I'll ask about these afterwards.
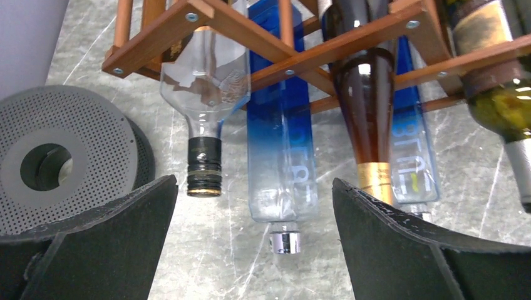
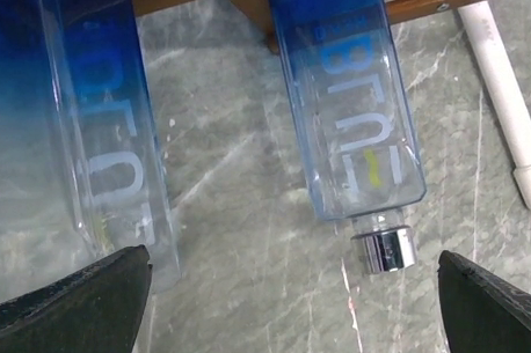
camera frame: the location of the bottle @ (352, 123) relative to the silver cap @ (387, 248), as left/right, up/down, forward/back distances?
left: 0.6 in, then up: 2.9 in, then forward: 1.8 in
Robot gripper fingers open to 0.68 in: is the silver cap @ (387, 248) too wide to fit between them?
yes
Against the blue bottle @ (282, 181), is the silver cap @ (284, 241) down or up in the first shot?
down
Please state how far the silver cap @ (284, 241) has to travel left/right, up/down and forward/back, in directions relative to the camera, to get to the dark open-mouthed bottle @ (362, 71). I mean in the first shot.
right: 2.8 in, then up: 6.7 in, then back: 1.1 in
